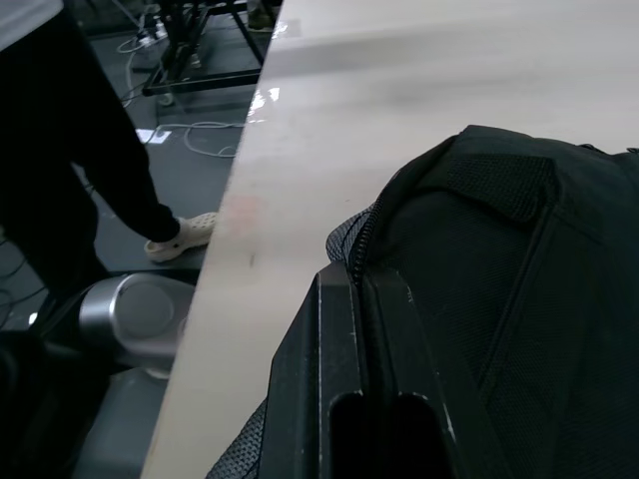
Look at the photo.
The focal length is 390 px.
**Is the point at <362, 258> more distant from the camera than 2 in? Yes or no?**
yes

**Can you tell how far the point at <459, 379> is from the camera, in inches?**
2.4

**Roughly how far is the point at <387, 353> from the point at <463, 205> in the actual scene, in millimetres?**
90

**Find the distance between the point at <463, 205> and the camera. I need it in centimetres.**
13.8

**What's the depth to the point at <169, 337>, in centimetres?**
40.6

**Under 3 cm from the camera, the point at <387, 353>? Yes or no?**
no

